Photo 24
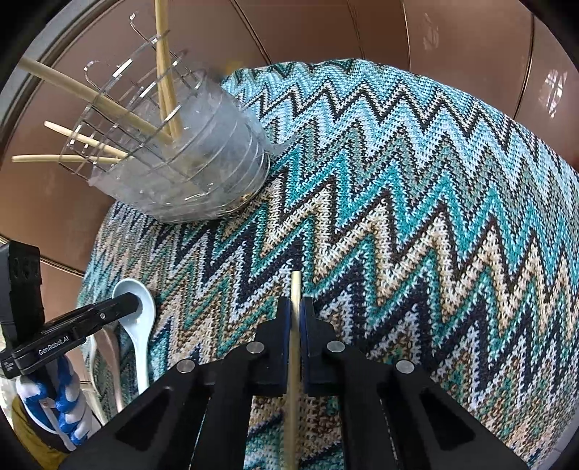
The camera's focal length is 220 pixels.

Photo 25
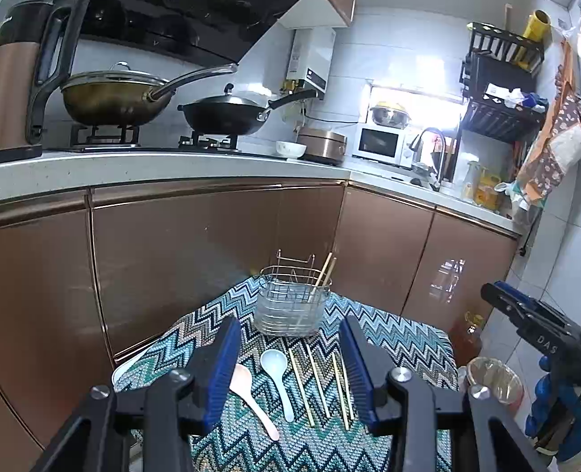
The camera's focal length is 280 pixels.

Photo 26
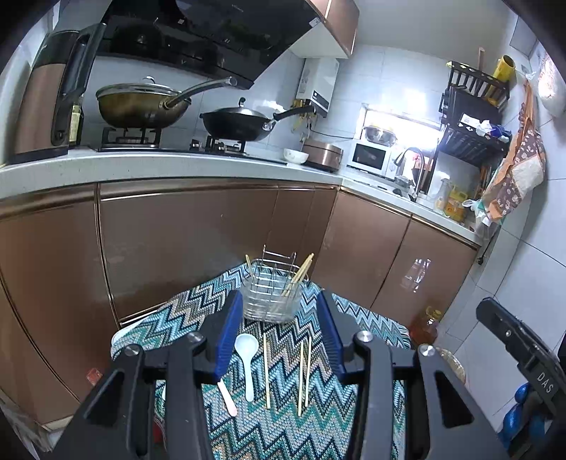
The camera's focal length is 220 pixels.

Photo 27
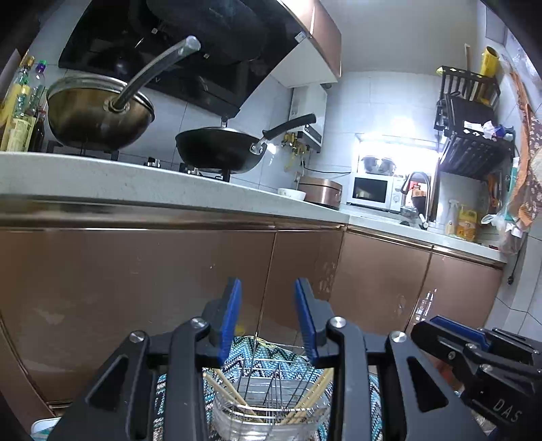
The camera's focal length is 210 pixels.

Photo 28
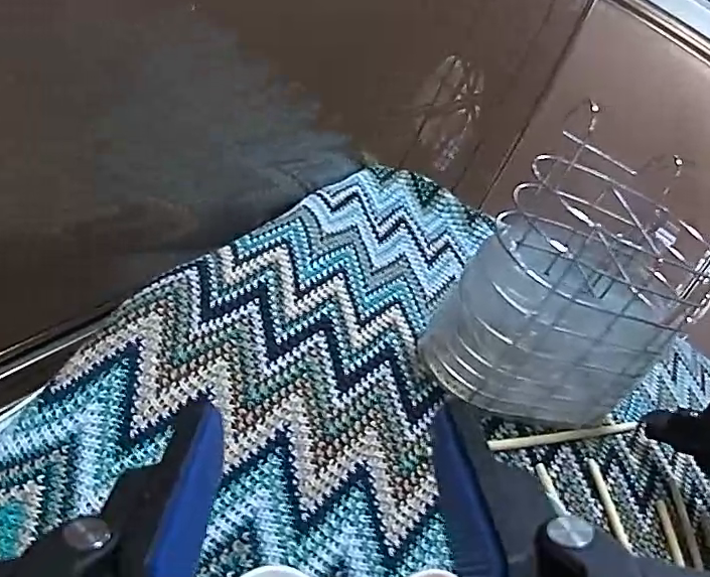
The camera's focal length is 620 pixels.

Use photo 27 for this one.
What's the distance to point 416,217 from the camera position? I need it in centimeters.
about 110.8 centimetres
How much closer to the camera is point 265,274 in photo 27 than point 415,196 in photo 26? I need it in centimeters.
76.3 centimetres
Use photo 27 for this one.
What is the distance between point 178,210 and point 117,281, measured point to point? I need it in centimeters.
about 13.3 centimetres
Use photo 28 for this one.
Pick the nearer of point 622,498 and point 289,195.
point 622,498
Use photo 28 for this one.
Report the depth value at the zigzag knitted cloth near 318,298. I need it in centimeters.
about 36.6 centimetres
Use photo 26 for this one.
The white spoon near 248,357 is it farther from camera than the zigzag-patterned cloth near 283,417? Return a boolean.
true
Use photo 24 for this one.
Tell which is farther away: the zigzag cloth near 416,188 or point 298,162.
point 298,162
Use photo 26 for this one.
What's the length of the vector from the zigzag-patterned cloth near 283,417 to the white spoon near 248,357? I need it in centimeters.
about 14.3 centimetres
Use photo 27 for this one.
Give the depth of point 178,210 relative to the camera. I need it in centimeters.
about 27.6 centimetres
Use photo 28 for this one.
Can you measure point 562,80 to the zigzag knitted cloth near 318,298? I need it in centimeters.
about 90.3 centimetres
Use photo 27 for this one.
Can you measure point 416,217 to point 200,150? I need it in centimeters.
about 129.9 centimetres
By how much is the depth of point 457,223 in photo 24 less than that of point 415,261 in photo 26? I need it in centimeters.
91.5 centimetres
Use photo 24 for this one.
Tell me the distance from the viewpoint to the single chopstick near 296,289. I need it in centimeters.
about 11.4 centimetres
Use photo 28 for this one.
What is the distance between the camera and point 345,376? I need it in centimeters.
about 32.3 centimetres
